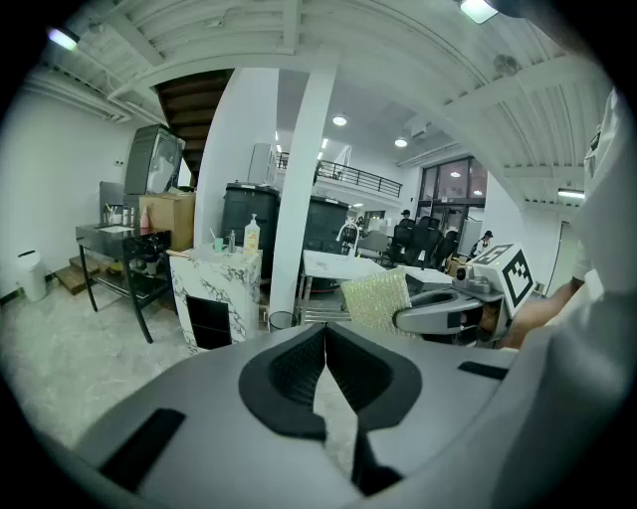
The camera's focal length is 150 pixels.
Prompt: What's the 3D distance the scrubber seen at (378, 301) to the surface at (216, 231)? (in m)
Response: Just about 1.848 m.

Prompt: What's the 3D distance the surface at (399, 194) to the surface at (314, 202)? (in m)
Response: Just about 7.140 m.

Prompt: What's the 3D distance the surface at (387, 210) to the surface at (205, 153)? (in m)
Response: Just about 7.596 m.

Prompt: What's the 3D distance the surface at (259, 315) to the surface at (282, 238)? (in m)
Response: Just about 0.770 m.

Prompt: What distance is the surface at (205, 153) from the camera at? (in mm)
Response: Depth: 1066 mm.

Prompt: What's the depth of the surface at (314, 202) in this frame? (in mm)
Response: It's about 1421 mm away.

